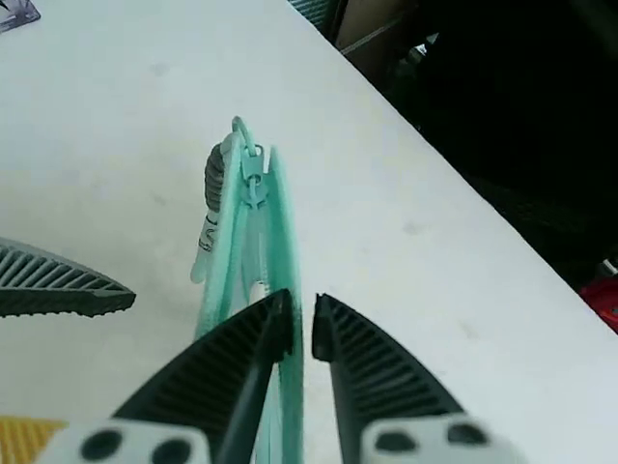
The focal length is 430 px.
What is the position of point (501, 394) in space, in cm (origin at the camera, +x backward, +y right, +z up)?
(-38.8, 16.3, -14.4)

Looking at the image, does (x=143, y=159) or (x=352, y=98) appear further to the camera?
(x=352, y=98)

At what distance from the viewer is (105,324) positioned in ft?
0.98

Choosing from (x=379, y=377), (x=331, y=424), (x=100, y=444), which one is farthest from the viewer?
(x=331, y=424)

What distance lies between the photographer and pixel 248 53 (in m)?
0.48

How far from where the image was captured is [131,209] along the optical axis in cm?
34.7

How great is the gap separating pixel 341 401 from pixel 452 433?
2.5 centimetres

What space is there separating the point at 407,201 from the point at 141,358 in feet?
0.96

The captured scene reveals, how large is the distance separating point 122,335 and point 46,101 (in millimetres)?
213

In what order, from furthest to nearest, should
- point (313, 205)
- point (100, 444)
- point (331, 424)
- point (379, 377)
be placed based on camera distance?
point (313, 205) → point (331, 424) → point (379, 377) → point (100, 444)

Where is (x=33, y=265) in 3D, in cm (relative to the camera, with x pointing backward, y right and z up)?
(-16.1, -10.5, -1.2)

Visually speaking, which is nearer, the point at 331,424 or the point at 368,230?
the point at 331,424

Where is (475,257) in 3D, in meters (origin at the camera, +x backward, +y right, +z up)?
(-0.452, 0.163, -0.026)

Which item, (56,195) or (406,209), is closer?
(56,195)

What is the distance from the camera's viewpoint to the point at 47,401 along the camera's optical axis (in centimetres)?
26.7

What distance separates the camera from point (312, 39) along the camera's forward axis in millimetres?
529

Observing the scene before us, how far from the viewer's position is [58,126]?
1.174ft

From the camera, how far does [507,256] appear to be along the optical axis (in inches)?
18.44

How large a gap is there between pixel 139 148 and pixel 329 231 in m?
0.18

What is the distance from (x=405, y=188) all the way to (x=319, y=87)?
15.2 cm

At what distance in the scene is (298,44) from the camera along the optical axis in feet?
1.69

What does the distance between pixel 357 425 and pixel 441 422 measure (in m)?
0.01

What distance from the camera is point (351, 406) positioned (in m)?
0.09
